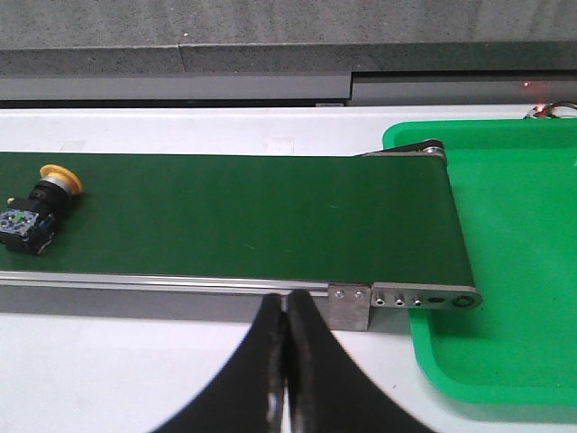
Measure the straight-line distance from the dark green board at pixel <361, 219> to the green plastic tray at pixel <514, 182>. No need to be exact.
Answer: 216 millimeters
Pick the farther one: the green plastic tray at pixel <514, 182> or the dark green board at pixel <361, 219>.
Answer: The green plastic tray
